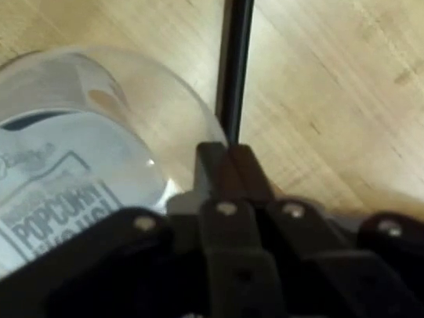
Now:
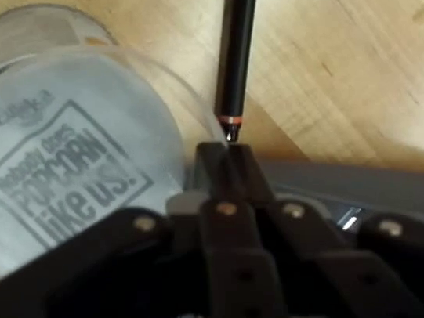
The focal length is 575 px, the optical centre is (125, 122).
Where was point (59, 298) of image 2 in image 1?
on the gripper
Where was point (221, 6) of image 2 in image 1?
[215, 73]
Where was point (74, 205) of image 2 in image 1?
hidden
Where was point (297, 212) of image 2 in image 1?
on the gripper
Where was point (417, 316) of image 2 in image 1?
on the gripper
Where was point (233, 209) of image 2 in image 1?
on the gripper
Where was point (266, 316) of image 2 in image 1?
on the gripper
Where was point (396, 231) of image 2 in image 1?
on the gripper
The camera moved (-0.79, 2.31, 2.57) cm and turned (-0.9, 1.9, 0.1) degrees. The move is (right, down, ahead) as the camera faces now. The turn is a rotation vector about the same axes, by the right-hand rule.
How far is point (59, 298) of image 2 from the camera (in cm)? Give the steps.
Same point in image 1: it moves with the camera, so can't triangulate
Depth ~ 9.5 cm
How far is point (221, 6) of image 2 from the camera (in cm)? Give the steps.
Same point in image 1: (215, 73)
Lens distortion: small
Without the rotation = (215, 73) rotated by (0.9, -1.9, -0.1) degrees = (196, 64)
Shift in y = 64 - 6 = 58 px
Pixels from centre = 64 - 122 = -58 px
Depth = (focal length * move down - pixels from centre * move ahead) / shift = (575 * 2.31 - (-58) * 2.57) / 58 = (1328.25 - (-149.06)) / 58 = 1477.31 / 58 = 25.5 cm
